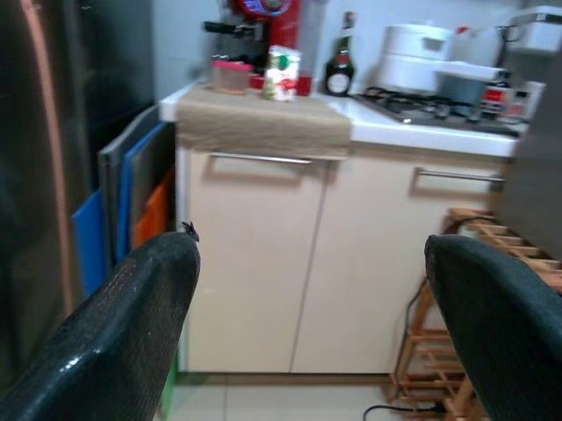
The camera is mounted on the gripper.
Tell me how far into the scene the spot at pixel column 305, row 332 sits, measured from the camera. Close to 96.7 cm.
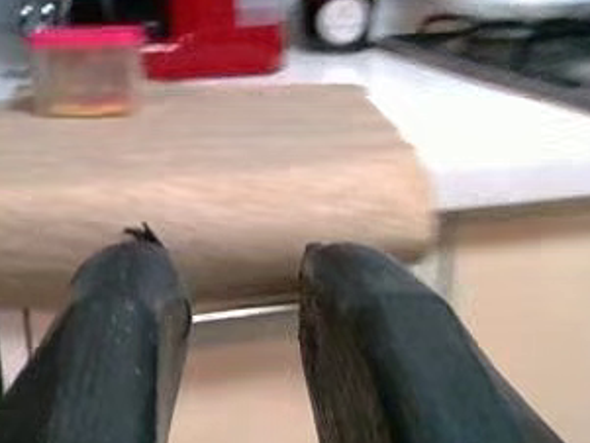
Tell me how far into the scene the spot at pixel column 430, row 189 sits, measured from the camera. Close to 53.3 cm.
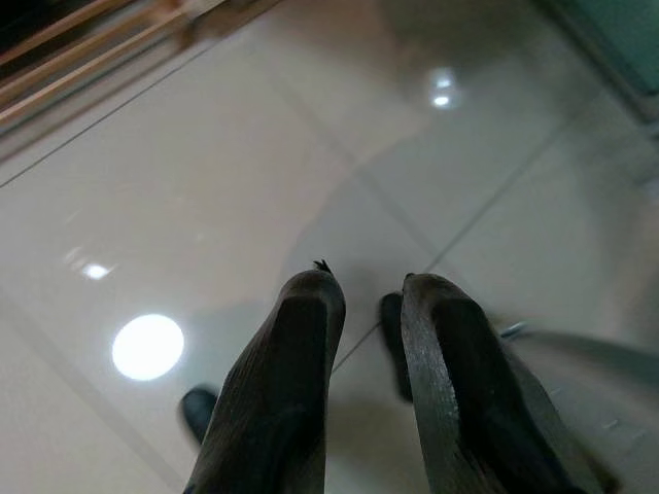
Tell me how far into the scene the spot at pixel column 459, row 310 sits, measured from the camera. Close to 7.5 cm.
